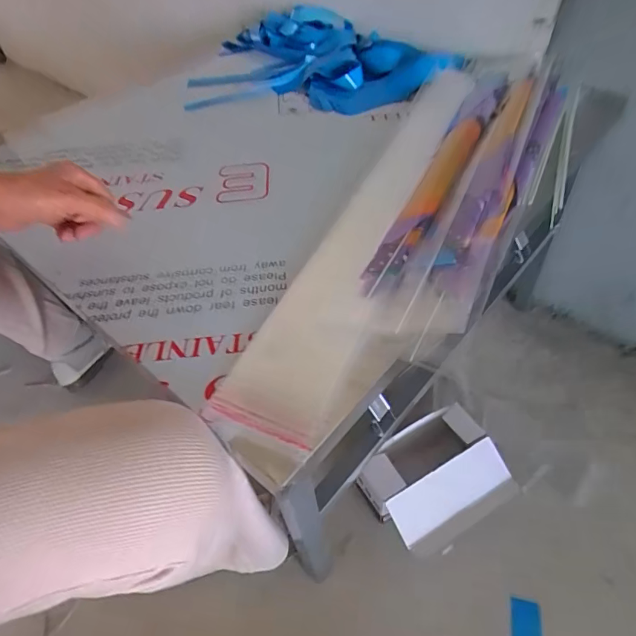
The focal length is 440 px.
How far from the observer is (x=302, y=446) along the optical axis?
0.342 m

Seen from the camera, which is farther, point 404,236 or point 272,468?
point 404,236

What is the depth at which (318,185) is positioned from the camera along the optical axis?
0.849 meters

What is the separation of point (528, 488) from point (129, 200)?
0.782 meters

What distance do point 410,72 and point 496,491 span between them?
677 millimetres

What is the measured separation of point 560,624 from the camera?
2.103ft

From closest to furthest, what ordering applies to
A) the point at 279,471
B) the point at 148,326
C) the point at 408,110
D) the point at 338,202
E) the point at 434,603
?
the point at 279,471, the point at 148,326, the point at 434,603, the point at 408,110, the point at 338,202

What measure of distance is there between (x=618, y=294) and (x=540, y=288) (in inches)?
6.10

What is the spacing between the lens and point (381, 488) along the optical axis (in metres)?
0.674

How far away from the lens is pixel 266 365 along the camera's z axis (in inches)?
15.77

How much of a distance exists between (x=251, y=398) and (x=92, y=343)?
2.210 feet

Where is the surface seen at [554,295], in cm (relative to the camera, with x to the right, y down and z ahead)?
(54.3, -5.1, 100.3)

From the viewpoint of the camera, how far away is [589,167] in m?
0.808

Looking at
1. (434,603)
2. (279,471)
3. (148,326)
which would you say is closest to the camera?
(279,471)

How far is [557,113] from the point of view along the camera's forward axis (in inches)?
23.88

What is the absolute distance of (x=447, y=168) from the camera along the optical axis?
582mm

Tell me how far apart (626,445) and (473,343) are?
0.319 m

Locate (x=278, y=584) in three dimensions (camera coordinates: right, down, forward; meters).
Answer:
(-0.060, 0.401, 0.658)

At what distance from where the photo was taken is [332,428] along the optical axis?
1.148ft

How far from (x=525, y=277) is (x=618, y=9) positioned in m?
0.481

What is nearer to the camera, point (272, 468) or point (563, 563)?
point (272, 468)

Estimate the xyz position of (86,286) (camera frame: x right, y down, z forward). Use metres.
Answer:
(-0.252, -0.034, 0.477)

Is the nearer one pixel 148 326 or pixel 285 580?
pixel 148 326
